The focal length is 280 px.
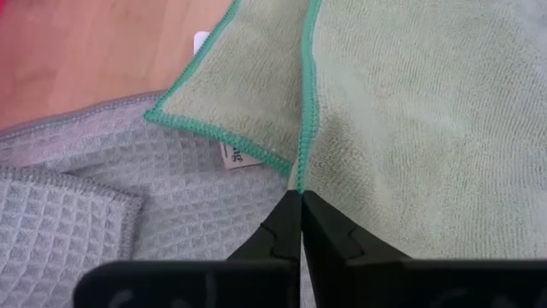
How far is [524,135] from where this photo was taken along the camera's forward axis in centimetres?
16.4

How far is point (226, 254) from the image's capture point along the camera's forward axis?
5.22 inches

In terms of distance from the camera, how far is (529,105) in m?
0.167

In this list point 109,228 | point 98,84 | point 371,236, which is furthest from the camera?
point 98,84

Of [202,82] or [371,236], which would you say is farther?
[202,82]

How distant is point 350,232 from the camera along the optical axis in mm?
71

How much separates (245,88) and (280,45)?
0.036m

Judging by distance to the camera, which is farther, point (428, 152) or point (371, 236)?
point (428, 152)

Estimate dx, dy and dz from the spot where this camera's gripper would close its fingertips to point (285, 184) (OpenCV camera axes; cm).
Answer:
(-0.5, -0.4, 3.7)

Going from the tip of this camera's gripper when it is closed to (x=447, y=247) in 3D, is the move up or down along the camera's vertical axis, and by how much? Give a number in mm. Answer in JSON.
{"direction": "down", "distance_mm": 30}

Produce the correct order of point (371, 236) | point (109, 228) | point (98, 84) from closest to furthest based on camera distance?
point (371, 236) → point (109, 228) → point (98, 84)

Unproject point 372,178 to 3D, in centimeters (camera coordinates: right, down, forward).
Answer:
(5.1, 1.1, 14.5)

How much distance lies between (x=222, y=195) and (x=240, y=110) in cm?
4.5

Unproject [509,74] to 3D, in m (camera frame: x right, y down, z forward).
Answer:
(0.147, -0.051, 0.172)

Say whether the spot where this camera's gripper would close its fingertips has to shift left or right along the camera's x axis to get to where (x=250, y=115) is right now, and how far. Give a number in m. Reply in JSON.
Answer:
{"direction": "left", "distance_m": 0.024}

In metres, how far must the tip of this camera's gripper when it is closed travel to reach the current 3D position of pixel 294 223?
0.033

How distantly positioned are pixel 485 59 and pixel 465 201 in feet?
0.308

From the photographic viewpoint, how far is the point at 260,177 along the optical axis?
14.6 centimetres

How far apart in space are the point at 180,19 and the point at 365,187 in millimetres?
144

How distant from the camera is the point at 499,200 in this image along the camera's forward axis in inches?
6.17

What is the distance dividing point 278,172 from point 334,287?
3.39 inches

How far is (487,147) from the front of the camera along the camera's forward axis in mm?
164

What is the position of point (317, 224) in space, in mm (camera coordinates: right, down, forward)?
(12, 19, 78)

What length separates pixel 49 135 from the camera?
138 millimetres

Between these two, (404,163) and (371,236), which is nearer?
(371,236)

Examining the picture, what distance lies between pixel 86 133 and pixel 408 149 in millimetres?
174

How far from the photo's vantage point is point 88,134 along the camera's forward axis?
0.463 feet
